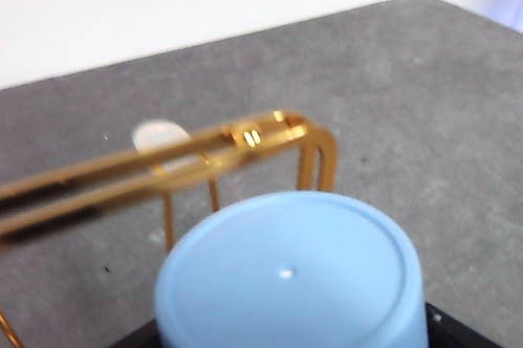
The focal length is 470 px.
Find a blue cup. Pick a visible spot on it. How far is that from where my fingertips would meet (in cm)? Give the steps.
Where the fingertips would meet: at (300, 321), depth ≈ 13.3 cm
Blue cup: at (291, 321), depth ≈ 8.8 cm
Ahead = object depth − fingertip depth = 8.8 − 13.3 = -4.5 cm
Right of the fingertips ≈ -0.2 cm
Down from the fingertips ≈ -0.9 cm
Straight-line distance = √(ahead² + right² + down²) = √((-4.5)² + (-0.2)² + (-0.9)²) = 4.6 cm
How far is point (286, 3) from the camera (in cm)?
62.4
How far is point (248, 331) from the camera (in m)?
0.087
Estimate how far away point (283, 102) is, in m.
0.518
